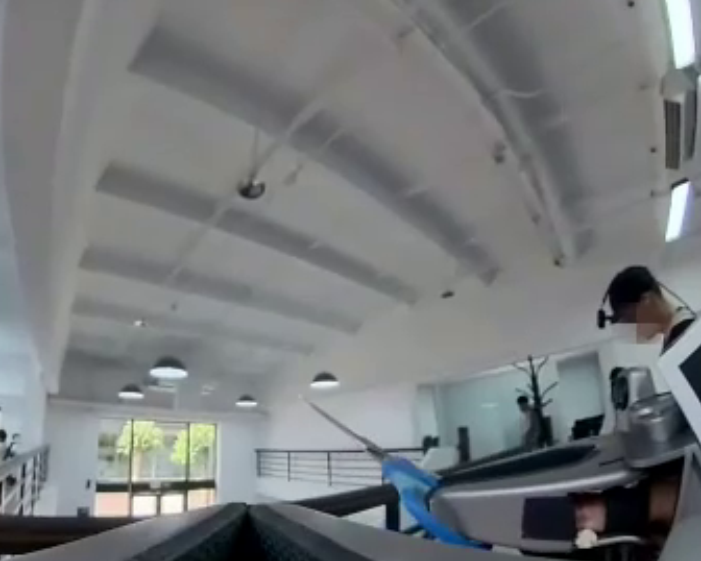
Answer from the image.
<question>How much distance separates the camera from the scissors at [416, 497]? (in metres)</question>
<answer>The scissors at [416, 497] sits about 0.172 metres away.</answer>
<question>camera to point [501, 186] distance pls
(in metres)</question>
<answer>The camera is 3.676 metres from point [501, 186].</answer>
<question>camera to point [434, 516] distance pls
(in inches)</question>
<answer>About 6.3 inches.</answer>
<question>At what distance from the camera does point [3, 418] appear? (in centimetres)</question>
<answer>About 250.2 centimetres.</answer>
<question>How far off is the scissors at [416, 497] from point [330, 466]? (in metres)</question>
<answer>About 6.290 metres, straight-line.</answer>
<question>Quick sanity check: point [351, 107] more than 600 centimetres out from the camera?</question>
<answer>no</answer>
